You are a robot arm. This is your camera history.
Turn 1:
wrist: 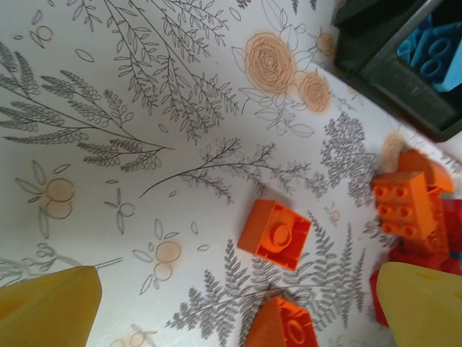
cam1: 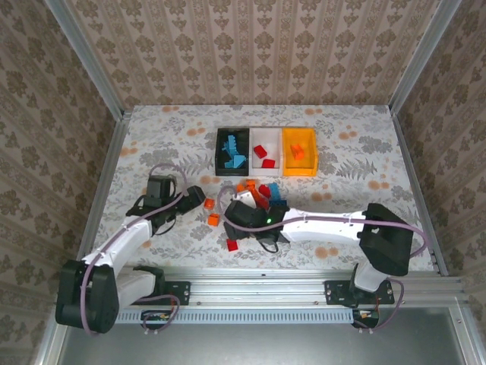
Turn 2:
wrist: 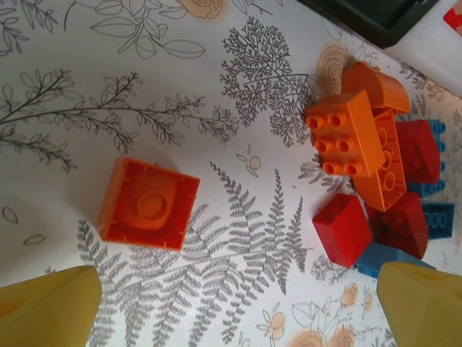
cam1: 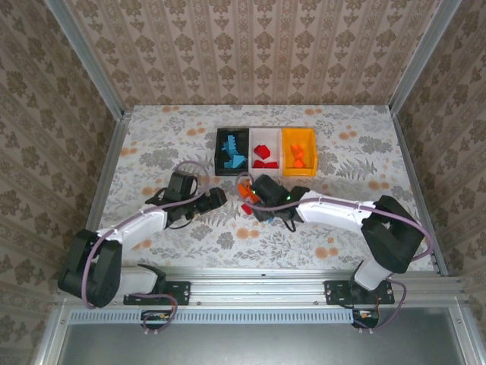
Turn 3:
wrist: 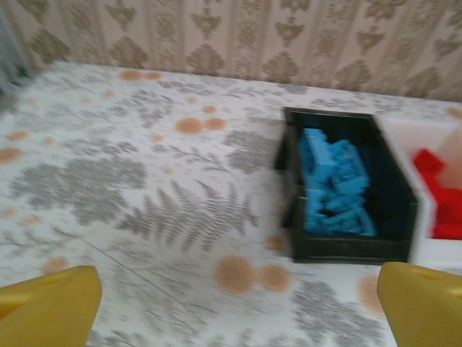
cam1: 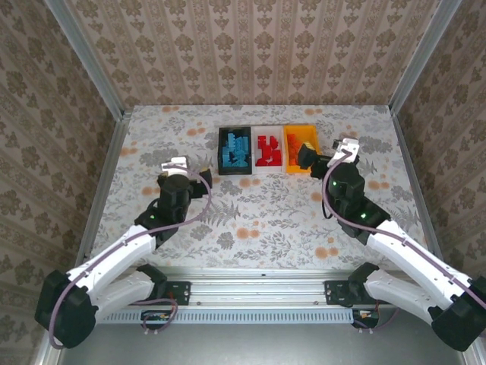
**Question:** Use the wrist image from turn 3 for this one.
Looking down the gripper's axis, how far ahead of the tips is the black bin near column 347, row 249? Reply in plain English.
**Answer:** 14.1 cm.

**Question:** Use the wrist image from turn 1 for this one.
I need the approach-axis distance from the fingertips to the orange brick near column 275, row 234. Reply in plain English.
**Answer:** The orange brick near column 275, row 234: 5.8 cm.

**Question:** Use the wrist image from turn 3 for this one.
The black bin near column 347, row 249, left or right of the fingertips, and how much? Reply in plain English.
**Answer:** Probably 10.7 cm right.

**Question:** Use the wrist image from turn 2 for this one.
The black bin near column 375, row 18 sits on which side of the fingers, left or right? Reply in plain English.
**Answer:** For the black bin near column 375, row 18, it's right.

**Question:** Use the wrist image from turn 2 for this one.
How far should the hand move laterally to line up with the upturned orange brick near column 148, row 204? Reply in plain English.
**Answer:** Approximately 3.6 cm left.

